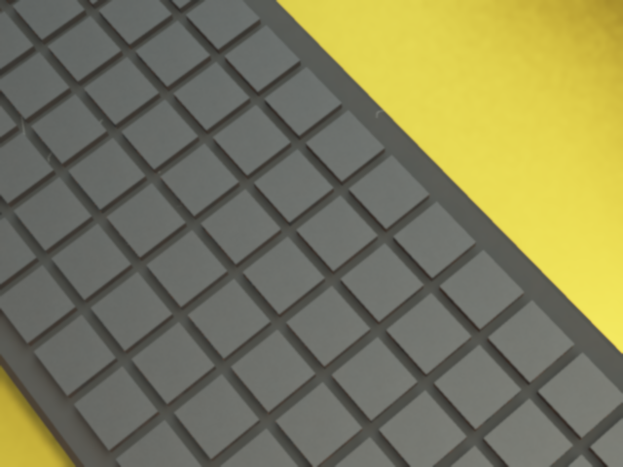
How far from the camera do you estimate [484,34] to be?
1.186 feet

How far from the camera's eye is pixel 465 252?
1.046 feet

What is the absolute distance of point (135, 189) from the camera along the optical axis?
0.333 m

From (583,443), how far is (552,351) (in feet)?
0.081

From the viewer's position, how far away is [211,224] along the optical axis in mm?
324

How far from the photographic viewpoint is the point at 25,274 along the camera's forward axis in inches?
12.80

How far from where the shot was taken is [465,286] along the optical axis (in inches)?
12.34

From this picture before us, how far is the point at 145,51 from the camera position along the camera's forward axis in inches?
13.64

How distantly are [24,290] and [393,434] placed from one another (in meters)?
0.108

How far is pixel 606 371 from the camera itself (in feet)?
1.003

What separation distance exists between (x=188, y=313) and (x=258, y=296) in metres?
0.020

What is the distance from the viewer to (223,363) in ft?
1.025

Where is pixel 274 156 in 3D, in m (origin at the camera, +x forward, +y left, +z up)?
(0.332, 0.010, 0.022)

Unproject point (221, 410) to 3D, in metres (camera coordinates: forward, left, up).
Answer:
(0.305, 0.024, -0.046)

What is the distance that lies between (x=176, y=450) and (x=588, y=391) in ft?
0.353

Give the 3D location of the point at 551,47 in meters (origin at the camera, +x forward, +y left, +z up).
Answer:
(0.359, -0.074, 0.057)

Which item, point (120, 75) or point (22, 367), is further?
point (120, 75)

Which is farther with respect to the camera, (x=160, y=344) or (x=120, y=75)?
(x=120, y=75)

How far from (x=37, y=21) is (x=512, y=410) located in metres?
0.181

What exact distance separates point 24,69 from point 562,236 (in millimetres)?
166
